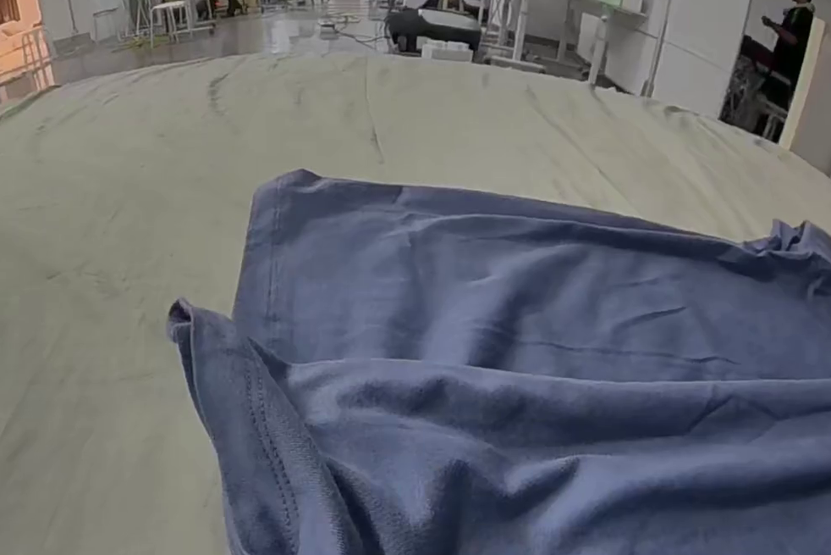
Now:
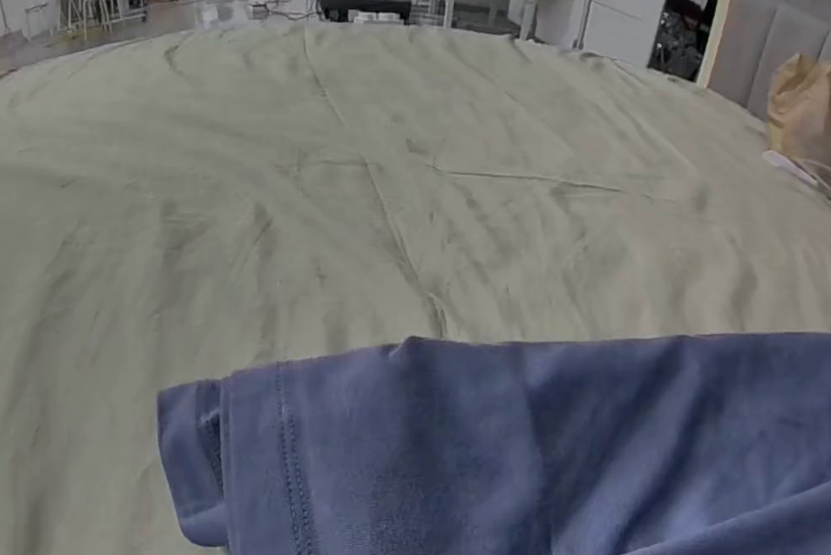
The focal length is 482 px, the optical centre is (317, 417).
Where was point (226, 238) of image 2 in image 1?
hidden
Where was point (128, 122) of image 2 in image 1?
[145, 181]
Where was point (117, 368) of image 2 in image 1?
out of view
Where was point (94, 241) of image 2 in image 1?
[63, 384]
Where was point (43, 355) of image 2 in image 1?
out of view
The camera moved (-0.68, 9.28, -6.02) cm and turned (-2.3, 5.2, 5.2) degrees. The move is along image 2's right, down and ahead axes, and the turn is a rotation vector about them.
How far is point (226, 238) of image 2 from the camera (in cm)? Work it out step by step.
In image 1: hidden, so can't triangulate
Estimated depth ≈ 25.3 cm
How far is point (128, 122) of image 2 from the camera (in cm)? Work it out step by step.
In image 1: (145, 181)
Lens distortion: too large to triangulate
Estimated depth ≈ 38.7 cm
